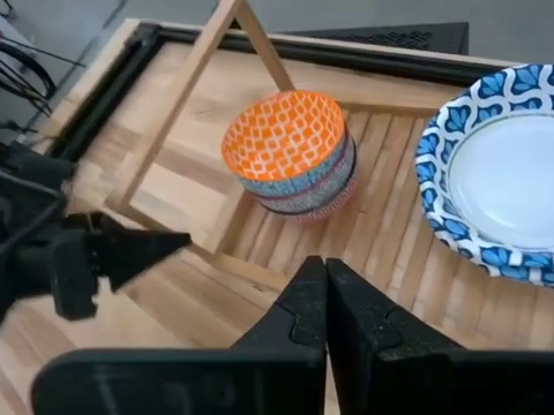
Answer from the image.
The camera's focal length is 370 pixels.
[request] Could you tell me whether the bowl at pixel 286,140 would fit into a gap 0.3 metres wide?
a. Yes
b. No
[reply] a.
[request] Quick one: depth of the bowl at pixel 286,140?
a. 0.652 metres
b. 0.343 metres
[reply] b.
